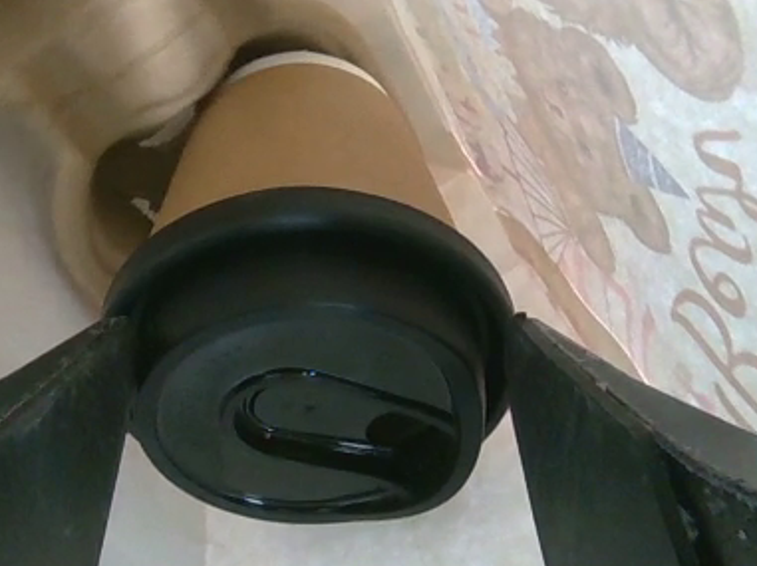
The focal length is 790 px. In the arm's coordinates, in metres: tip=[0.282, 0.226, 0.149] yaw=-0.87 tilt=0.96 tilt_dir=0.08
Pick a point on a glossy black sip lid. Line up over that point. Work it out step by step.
Glossy black sip lid: at (316, 326)
Where the gripper would land: (318, 332)
Offset right in the picture ≈ -0.011 m
Offset up in the picture ≈ 0.005 m
Picture right, in the arm's axes = (cos(yaw), sin(yaw)) = (cos(-0.87), sin(-0.87)) = (0.645, -0.764)
Picture up, in the arm's axes = (-sin(yaw), cos(yaw)) = (0.764, 0.645)
Move = offset right × picture right + offset up × picture up = -0.011 × (0.645, -0.764) + 0.005 × (0.764, 0.645) = (-0.003, 0.012) m
Goal = tip + move = (0.282, 0.226) + (-0.003, 0.012) = (0.279, 0.238) m
Distance to move = √((-0.003)² + 0.012²) = 0.012 m
Lined up before the move (within 0.02 m)? 0.012 < 0.02, so yes
